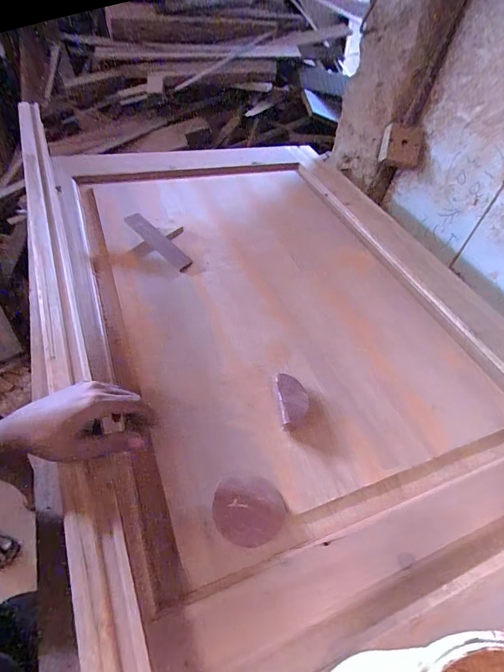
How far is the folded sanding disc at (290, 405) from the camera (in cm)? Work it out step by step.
Edges: (282, 373), (293, 429)
Real span ≈ 8.1 cm
Span in pixels = √((293 - 282)² + (429 - 373)²) = 57 px
Focal length ≈ 370 px
Depth = focal length · real span / span in pixels = 370 · 8.1 / 57 = 52.6 cm
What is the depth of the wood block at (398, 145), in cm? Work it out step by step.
Edges: (380, 146), (422, 146)
Real span ≈ 11.3 cm
Span in pixels = 422 - 380 = 42 px
Depth = focal length · real span / span in pixels = 370 · 11.3 / 42 = 99.5 cm
